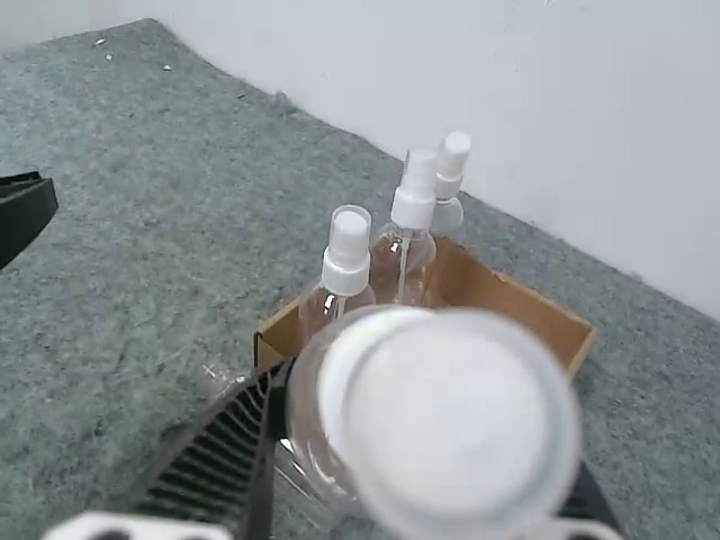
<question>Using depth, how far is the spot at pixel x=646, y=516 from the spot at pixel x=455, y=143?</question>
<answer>About 29.1 centimetres</answer>
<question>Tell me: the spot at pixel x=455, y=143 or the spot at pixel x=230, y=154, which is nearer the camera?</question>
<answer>The spot at pixel x=455, y=143</answer>
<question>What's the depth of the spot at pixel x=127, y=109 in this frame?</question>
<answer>About 60.9 centimetres</answer>
